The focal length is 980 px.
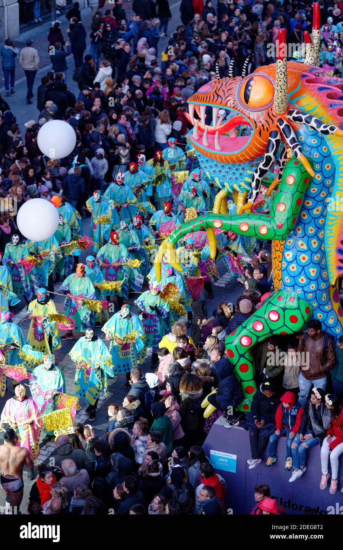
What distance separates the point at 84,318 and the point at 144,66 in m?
11.8

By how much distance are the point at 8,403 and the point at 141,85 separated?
12973mm

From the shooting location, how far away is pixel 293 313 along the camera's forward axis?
38.7ft

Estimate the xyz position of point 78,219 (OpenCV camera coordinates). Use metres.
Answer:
(-1.79, -1.07, 18.88)

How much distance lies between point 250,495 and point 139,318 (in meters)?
3.97

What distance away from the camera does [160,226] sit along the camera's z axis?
61.1ft

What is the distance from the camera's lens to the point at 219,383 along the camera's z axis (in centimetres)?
1237

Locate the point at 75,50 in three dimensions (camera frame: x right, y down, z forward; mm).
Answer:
(-2680, -6286, 27484)

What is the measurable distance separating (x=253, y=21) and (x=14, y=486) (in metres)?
21.2

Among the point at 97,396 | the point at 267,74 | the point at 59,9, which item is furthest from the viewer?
the point at 59,9

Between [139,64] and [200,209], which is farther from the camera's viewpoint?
[139,64]

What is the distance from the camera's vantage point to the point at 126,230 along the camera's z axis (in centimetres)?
1825

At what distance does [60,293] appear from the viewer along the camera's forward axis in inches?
733

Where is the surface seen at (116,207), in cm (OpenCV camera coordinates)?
(-110, -135, 1977)

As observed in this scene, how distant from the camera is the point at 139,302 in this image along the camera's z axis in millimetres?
16172

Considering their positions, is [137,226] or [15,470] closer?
[15,470]

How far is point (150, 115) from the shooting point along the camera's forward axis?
2317 cm

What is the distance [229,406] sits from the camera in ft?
40.7

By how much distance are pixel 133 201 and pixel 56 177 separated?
1.83m

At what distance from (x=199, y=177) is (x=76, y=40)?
29.6ft

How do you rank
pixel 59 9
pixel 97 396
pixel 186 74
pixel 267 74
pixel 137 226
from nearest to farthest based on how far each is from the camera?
pixel 267 74, pixel 97 396, pixel 137 226, pixel 186 74, pixel 59 9

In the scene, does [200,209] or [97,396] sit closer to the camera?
[97,396]

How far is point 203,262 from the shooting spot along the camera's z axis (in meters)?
18.0
